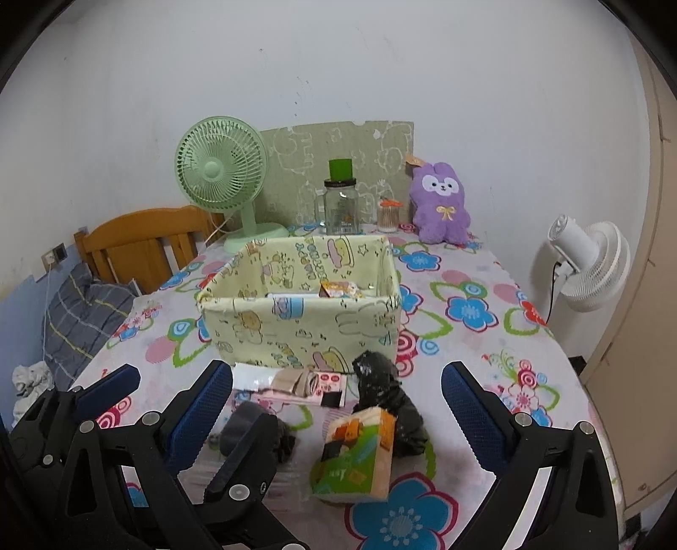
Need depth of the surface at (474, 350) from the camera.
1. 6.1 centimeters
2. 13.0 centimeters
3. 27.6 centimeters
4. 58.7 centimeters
3. 27.6 centimeters
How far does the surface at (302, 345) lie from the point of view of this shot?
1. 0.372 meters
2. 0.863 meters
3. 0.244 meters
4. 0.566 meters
3. 0.244 meters
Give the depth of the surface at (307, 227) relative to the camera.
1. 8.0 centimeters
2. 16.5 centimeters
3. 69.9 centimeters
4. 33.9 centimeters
3. 69.9 centimeters
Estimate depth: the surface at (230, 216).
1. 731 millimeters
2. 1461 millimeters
1. 731 millimeters
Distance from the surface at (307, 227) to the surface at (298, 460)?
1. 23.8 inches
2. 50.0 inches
1. 23.8 inches
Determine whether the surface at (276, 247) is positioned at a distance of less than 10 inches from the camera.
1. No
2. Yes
1. No
